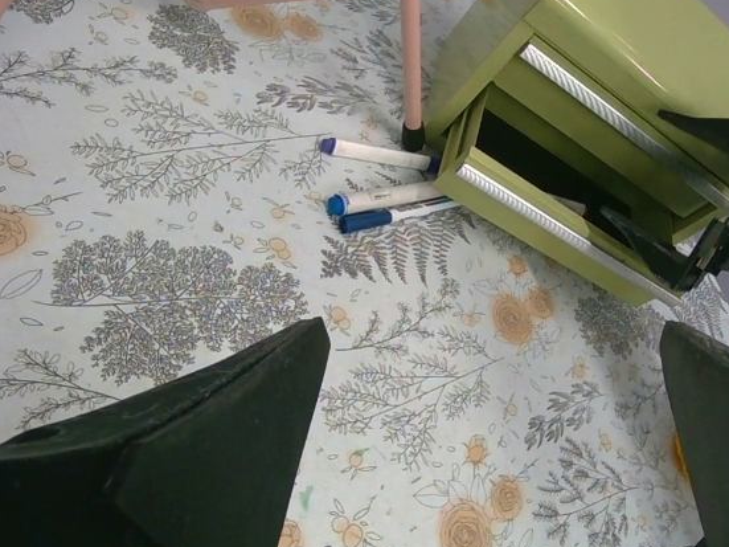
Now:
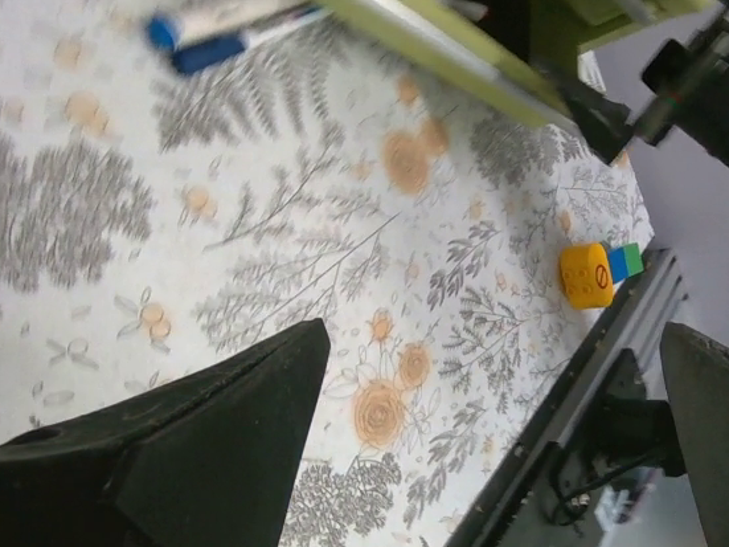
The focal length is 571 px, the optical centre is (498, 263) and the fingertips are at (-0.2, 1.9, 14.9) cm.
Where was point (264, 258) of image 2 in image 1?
[380, 368]
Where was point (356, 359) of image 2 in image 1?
[449, 474]
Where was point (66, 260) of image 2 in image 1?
[242, 337]
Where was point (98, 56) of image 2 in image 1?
[294, 218]
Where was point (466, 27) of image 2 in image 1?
[558, 205]
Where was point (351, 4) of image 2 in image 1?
[467, 189]
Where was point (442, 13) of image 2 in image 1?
[537, 194]
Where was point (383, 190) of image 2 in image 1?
[488, 336]
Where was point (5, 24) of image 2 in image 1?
[248, 197]
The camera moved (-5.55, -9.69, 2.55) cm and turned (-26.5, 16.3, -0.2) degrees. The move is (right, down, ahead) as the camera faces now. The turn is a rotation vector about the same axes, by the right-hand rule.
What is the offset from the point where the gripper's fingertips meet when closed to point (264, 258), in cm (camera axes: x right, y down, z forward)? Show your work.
In image 1: (380, 368)
Lens distortion: small
Corrected for the turn = (380, 368) rotated by (26.5, -16.3, 0.2) degrees = (186, 92)
Shift in y = 92 - 258 = -166 px
Pixels from centre = 92 - 263 = -171 px
Depth = (focal length × move down - pixels from centre × move ahead) / shift = (571 × (-9.69) - (-171) × 2.55) / (-166) = (-5532.99 - (-436.05)) / (-166) = -5096.94 / (-166) = 30.7 cm
Right of the camera = (x - centre x) × depth / focal length = (264 - 498) × 30.7 / 571 = -12.6 cm
Down from the camera = (y - centre y) × depth / focal length = (258 - 263) × 30.7 / 571 = -0.3 cm
Offset = (right, down, depth) - fingertips = (-12.6, -0.3, 30.7) - (-0.2, 1.9, 14.9) = (-12.4, -2.2, 15.8) cm
Between the fingers? no
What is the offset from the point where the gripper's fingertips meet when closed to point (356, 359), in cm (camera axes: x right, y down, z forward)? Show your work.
In image 1: (449, 474)
Lens distortion: small
Corrected for the turn = (449, 474) rotated by (26.5, -16.3, 0.2) degrees = (282, 203)
Shift in y = 203 - 359 = -156 px
Pixels from centre = 203 - 263 = -60 px
Depth = (focal length × move down - pixels from centre × move ahead) / shift = (571 × (-9.69) - (-60) × 2.55) / (-156) = (-5532.99 - (-153)) / (-156) = -5379.99 / (-156) = 34.5 cm
Right of the camera = (x - centre x) × depth / focal length = (356 - 498) × 34.5 / 571 = -8.6 cm
Down from the camera = (y - centre y) × depth / focal length = (359 - 263) × 34.5 / 571 = 5.8 cm
Offset = (right, down, depth) - fingertips = (-8.6, 5.8, 34.5) - (-0.2, 1.9, 14.9) = (-8.4, 3.9, 19.6) cm
Between the fingers? no
